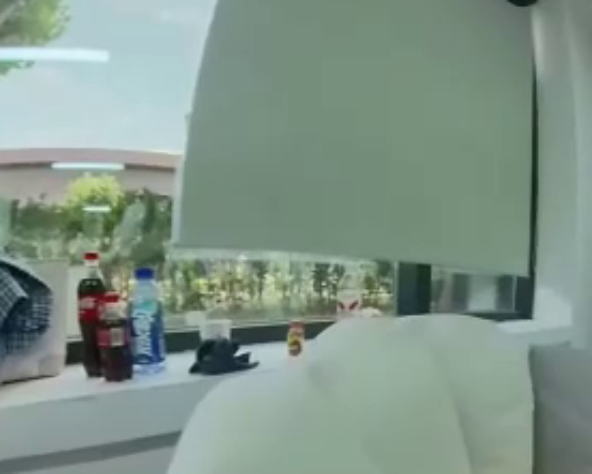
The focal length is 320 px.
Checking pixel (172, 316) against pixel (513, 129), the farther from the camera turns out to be pixel (513, 129).
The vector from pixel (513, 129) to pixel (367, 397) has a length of 163 cm.
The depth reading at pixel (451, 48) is 126 cm.
